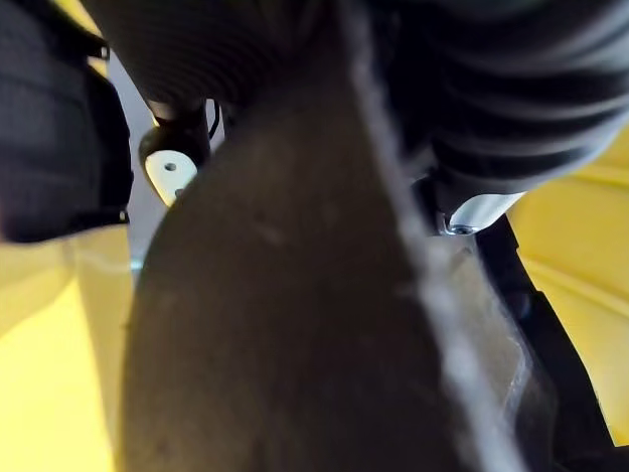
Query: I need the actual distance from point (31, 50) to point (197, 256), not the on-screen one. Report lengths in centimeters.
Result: 21.3
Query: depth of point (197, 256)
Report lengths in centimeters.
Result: 6.5
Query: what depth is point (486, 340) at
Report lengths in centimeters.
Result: 7.1
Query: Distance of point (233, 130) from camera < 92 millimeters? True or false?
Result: true
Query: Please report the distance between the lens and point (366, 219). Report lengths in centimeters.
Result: 5.4
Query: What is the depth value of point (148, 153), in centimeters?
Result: 8.4
